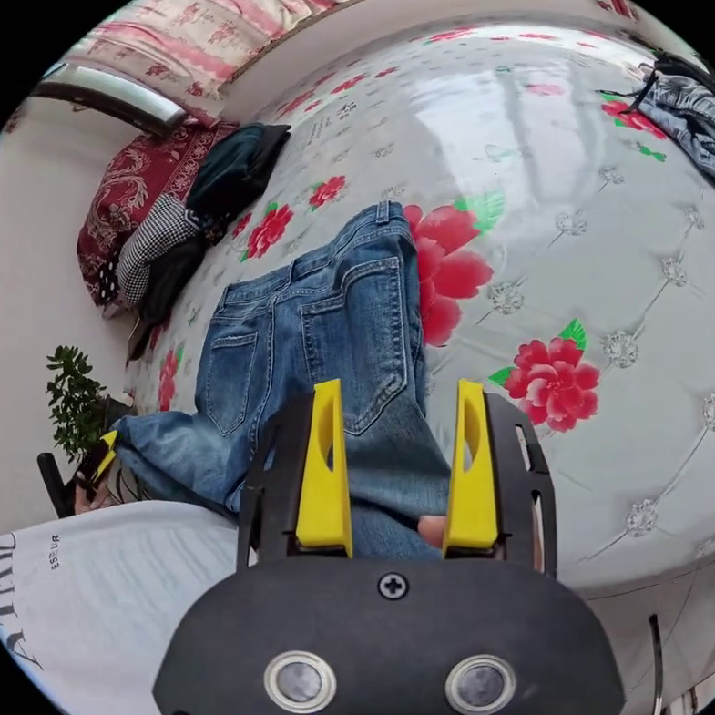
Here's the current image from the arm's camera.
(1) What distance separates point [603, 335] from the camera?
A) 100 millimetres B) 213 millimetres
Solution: B
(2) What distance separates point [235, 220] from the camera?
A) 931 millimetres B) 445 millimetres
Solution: A
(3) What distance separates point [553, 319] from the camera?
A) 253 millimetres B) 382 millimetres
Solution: A
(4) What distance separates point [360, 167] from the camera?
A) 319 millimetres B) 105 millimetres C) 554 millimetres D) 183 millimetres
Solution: C
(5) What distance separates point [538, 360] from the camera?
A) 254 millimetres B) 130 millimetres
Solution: A
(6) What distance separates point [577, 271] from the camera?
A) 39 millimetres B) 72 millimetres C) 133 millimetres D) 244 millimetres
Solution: D
